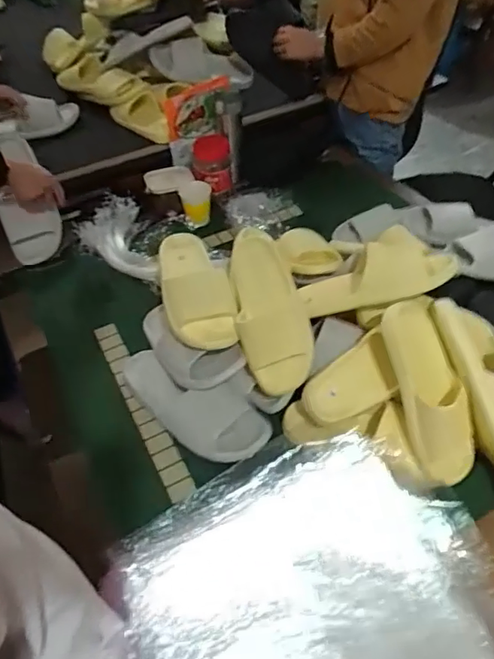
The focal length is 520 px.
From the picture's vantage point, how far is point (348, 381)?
76.3cm

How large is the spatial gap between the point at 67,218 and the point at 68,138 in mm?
205

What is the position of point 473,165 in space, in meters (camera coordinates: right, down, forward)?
(0.948, -0.686, 2.208)

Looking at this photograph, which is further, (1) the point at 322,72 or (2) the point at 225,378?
(1) the point at 322,72

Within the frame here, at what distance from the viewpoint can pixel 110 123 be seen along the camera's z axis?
1225 mm

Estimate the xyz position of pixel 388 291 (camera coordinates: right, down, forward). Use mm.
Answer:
(206, -55, 767)

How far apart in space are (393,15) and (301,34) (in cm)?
19.4

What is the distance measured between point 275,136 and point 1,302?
2.612 feet

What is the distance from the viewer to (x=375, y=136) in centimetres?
129.7

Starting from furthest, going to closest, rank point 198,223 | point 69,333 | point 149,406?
point 198,223 → point 69,333 → point 149,406

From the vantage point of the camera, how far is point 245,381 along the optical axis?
2.711 feet

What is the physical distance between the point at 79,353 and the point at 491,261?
0.755 meters

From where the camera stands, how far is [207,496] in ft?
2.358

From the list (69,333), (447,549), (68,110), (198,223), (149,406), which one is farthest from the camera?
(68,110)

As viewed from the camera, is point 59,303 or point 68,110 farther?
point 68,110

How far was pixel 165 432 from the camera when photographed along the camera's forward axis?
81.5cm

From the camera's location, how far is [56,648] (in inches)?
14.34

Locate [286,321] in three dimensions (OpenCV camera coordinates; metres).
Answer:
(0.056, -0.011, 0.750)

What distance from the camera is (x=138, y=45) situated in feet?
4.026

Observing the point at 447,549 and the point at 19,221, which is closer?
the point at 447,549

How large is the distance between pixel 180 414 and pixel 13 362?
32.9cm

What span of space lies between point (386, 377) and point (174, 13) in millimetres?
953

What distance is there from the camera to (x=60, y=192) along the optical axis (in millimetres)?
1018
